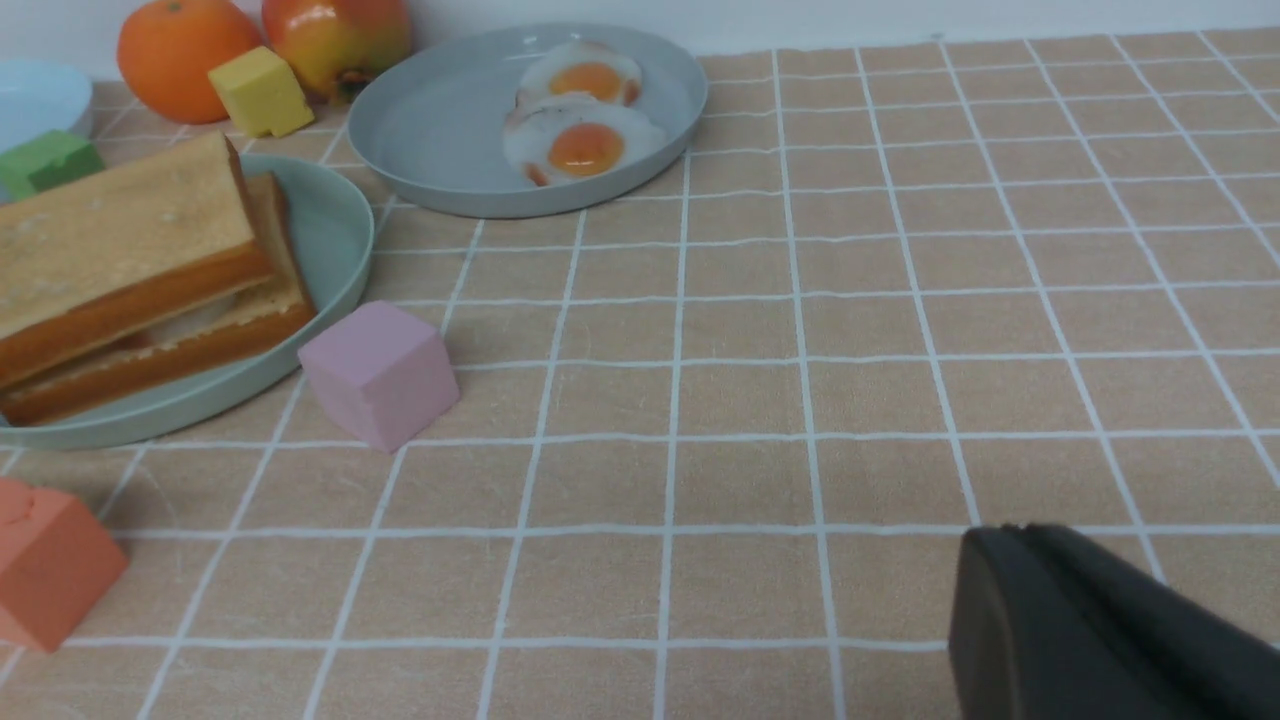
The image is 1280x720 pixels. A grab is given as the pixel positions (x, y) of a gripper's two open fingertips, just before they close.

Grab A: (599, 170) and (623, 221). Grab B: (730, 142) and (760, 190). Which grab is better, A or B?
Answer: A

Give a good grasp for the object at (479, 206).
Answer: [[484, 186], [502, 248]]

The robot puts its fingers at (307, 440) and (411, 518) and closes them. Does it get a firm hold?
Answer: No

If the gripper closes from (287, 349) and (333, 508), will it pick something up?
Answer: No

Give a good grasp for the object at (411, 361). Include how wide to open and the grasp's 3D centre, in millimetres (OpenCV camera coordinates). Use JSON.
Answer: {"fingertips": [[299, 381], [479, 414]], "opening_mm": 74, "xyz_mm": [-99, 8, 330]}

